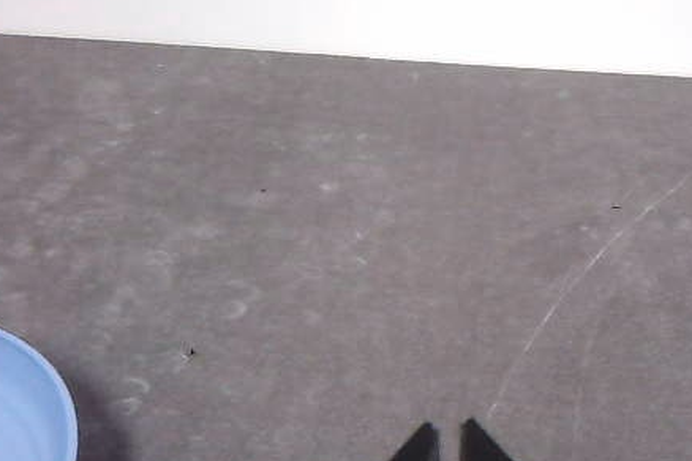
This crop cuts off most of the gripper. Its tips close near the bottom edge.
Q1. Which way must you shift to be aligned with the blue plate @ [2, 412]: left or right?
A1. The blue plate @ [2, 412]? left.

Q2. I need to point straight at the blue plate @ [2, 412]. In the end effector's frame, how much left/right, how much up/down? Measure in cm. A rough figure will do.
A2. It's 16 centimeters to the left and 7 centimeters down in the gripper's frame.

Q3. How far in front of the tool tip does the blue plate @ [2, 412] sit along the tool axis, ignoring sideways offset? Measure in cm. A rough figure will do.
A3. I'd say 12 centimeters.

